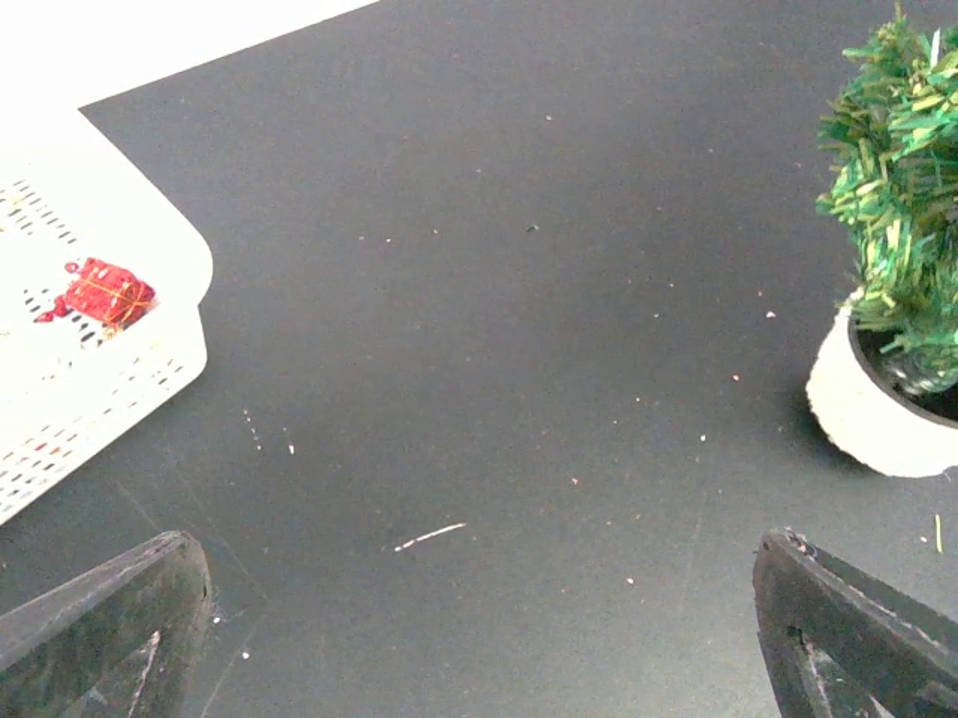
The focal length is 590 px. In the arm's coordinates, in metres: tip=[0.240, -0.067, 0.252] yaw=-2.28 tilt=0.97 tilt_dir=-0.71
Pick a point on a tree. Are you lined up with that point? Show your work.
Tree: pixel (898, 225)
Spot straight below the gripper: (485, 658)
Error right in the image ≈ 0.161 m
Error up in the image ≈ 0.142 m
Image right, in the arm's axes = (cos(yaw), sin(yaw)) = (cos(-2.28), sin(-2.28)) = (-0.651, -0.759)
Image up, in the arm's axes = (-sin(yaw), cos(yaw)) = (0.759, -0.651)
Move = error right × image right + error up × image up = 0.161 × (-0.651, -0.759) + 0.142 × (0.759, -0.651) = (0.003, -0.215) m
Target = tip + move = (0.240, -0.067) + (0.003, -0.215) = (0.243, -0.282) m
Length of the move = √(0.003² + (-0.215)²) = 0.215 m
Lined up (within 0.02 m)? 0.215 ≥ 0.02, so no
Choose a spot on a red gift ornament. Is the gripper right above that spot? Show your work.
Red gift ornament: pixel (102, 292)
Spot straight below the gripper: (485, 658)
Error right in the image ≈ -0.241 m
Error up in the image ≈ 0.200 m
Image right, in the arm's axes = (cos(yaw), sin(yaw)) = (cos(-2.28), sin(-2.28)) = (-0.651, -0.759)
Image up, in the arm's axes = (-sin(yaw), cos(yaw)) = (0.759, -0.651)
Move = error right × image right + error up × image up = -0.241 × (-0.651, -0.759) + 0.200 × (0.759, -0.651) = (0.309, 0.053) m
Target = tip + move = (0.240, -0.067) + (0.309, 0.053) = (0.549, -0.014) m
Length of the move = √(0.309² + 0.053²) = 0.314 m
Lined up (within 0.02 m)? 0.314 ≥ 0.02, so no
